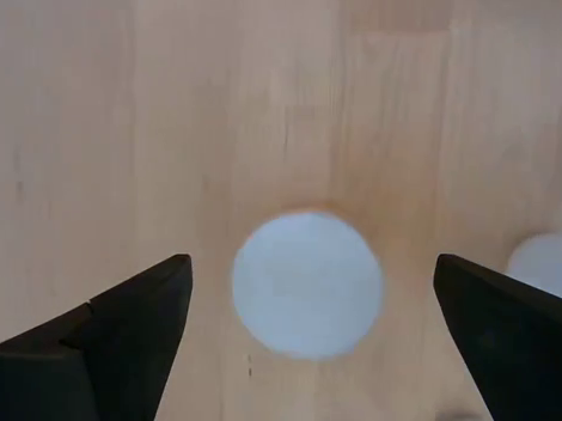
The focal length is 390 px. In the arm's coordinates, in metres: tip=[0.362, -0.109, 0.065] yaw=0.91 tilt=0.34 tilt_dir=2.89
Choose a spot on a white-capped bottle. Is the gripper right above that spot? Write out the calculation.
White-capped bottle: at (307, 284)
Going straight down, the gripper lands at: (312, 272)
Error right in the picture ≈ -0.002 m
Error up in the picture ≈ -0.004 m
Picture right, in the arm's axes = (cos(yaw), sin(yaw)) = (cos(0.91), sin(0.91)) = (0.614, 0.790)
Picture up, in the arm's axes = (-sin(yaw), cos(yaw)) = (-0.790, 0.614)
Move = error right × picture right + error up × picture up = -0.002 × (0.614, 0.790) + (-0.004) × (-0.790, 0.614) = (0.002, -0.004) m
Target = tip + move = (0.362, -0.109) + (0.002, -0.004) = (0.364, -0.113) m
Distance to move = √(0.002² + (-0.004)²) = 0.004 m
Lined up (within 0.02 m)? 0.004 < 0.02, so yes
